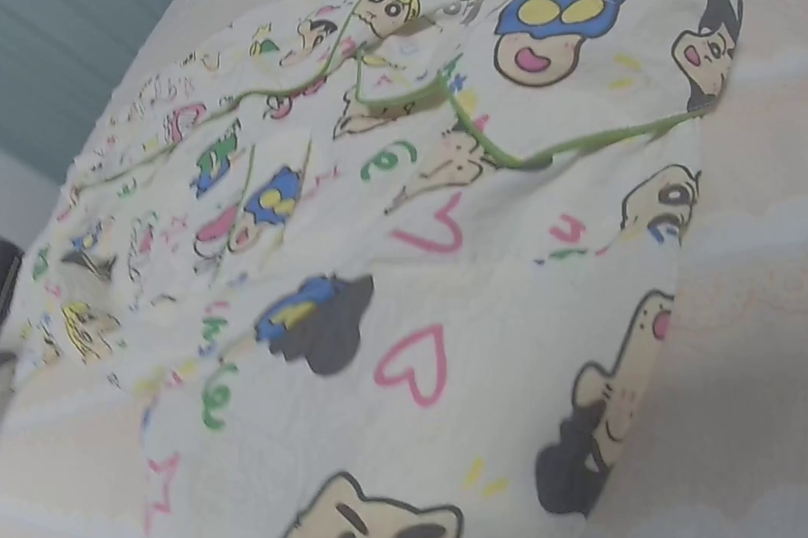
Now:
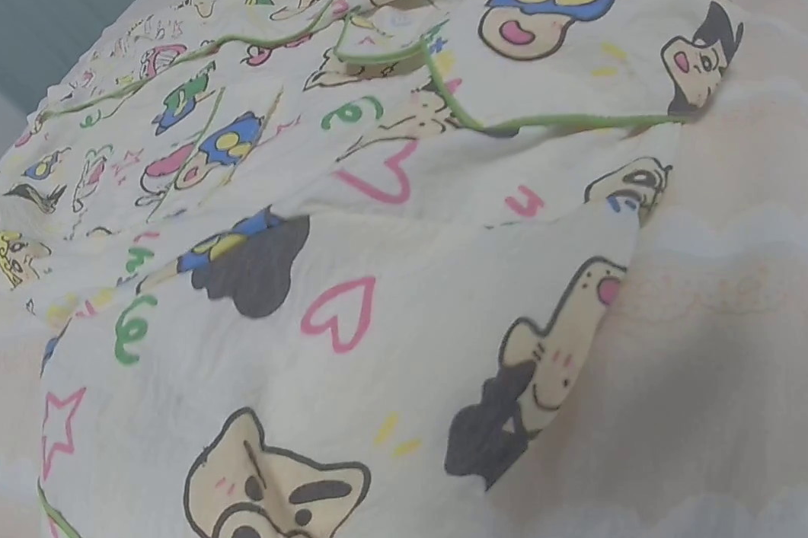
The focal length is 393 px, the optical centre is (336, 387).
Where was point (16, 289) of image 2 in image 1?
[88, 359]
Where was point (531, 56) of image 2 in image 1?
[549, 81]
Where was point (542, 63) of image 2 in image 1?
[561, 86]
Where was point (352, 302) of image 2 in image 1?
[424, 353]
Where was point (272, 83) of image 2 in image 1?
[300, 133]
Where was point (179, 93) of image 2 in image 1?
[210, 155]
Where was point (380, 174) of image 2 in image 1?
[432, 228]
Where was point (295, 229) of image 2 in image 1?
[361, 290]
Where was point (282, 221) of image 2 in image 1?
[348, 284]
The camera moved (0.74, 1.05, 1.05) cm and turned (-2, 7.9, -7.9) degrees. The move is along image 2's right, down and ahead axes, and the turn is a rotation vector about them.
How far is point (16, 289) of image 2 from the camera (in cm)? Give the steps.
Same point in image 1: (88, 359)
Lens distortion: too large to triangulate
Depth by eye ≈ 17.4 cm
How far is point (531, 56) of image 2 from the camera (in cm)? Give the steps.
Same point in image 1: (549, 81)
Lens distortion: too large to triangulate
Depth by eye ≈ 9.0 cm
